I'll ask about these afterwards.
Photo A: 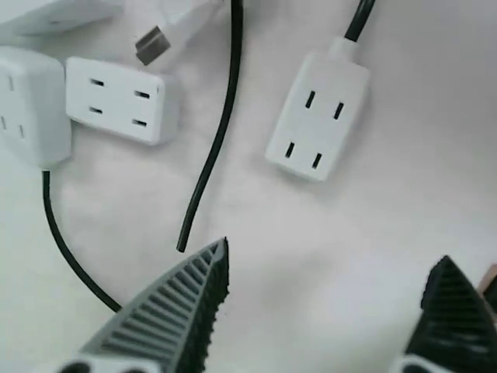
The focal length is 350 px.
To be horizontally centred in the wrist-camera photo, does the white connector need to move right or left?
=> right
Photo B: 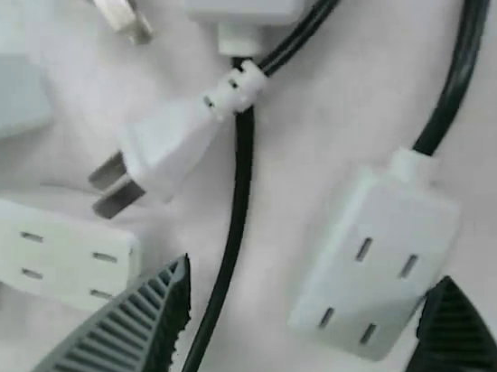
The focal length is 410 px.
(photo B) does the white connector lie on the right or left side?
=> right
